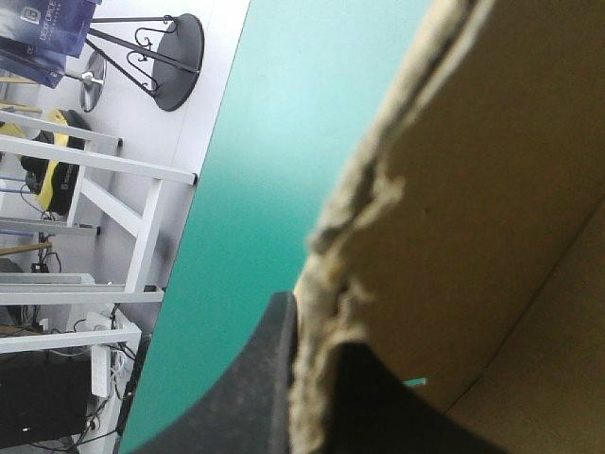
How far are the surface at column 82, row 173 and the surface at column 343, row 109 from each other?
The actual distance between the surface at column 82, row 173 and the surface at column 343, row 109 is close to 265cm.
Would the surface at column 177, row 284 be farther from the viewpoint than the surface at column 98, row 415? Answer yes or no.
No.
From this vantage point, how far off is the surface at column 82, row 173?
Measured from the camera, the surface at column 82, row 173 is 271cm away.
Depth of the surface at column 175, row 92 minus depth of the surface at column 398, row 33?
From the viewpoint, the surface at column 175, row 92 is farther than the surface at column 398, row 33 by approximately 195cm.
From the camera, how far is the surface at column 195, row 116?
From where the picture was taken, the surface at column 195, row 116 is about 219cm away.
